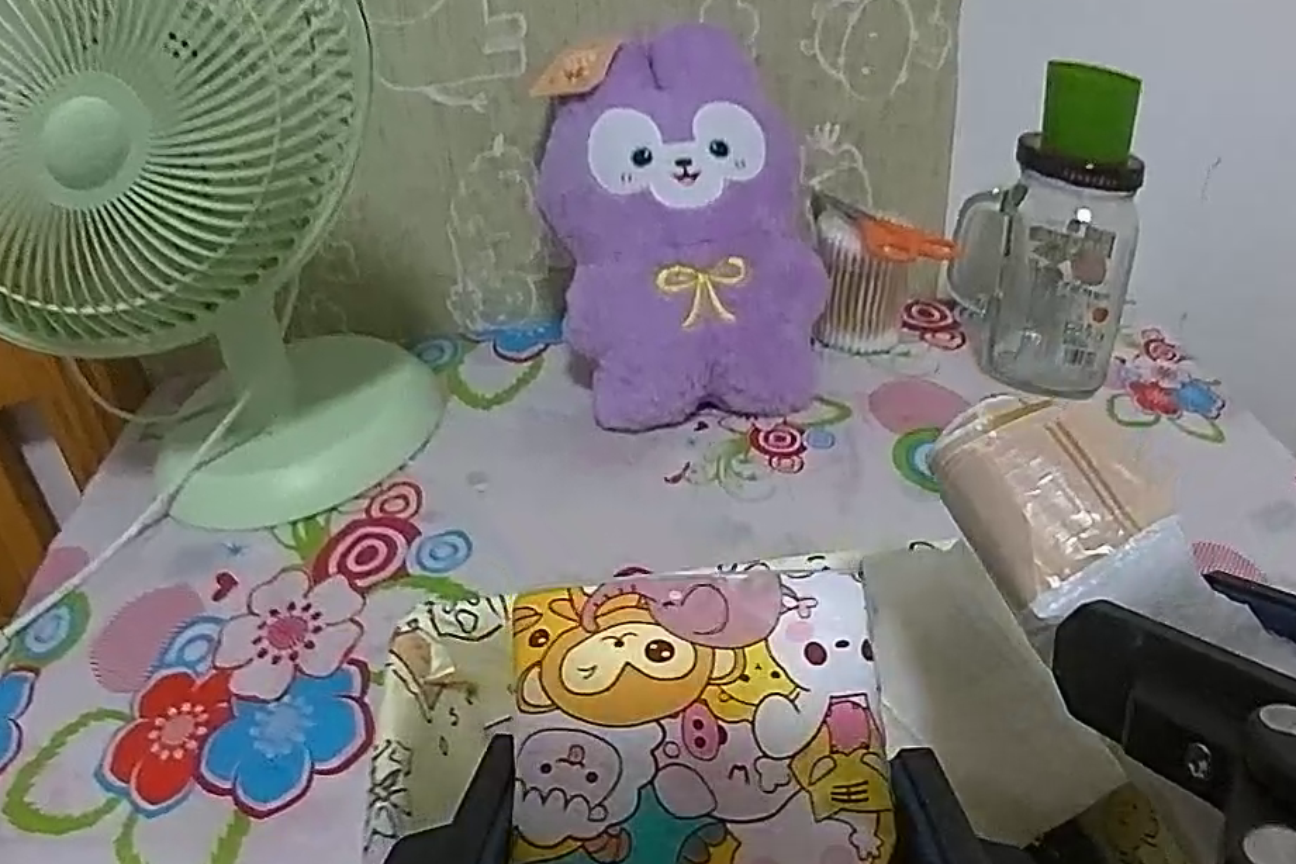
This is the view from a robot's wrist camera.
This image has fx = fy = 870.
The purple plush rabbit sits, compared with the pale yellow fabric storage box at 441,680, to the right in the photo.
Vertical direction of the yellow cartoon-print tissue pack at 694,764 from the purple plush rabbit in the frame: down
Relative to the yellow cartoon-print tissue pack at 694,764, the green desk fan is on the left in the image.
versus the purple plush rabbit, the pale yellow fabric storage box at 441,680 in camera depth: closer
Looking at the image, the beige pack at 1060,483 is positioned relative to the yellow cartoon-print tissue pack at 694,764 in this vertical direction: up.
The beige pack at 1060,483 sits, compared with the green desk fan, to the right in the photo.
toward the pale yellow fabric storage box at 441,680, the camera-relative depth direction for the beige pack at 1060,483: farther
toward the pale yellow fabric storage box at 441,680, the camera-relative depth direction for the cotton swab holder at 863,286: closer
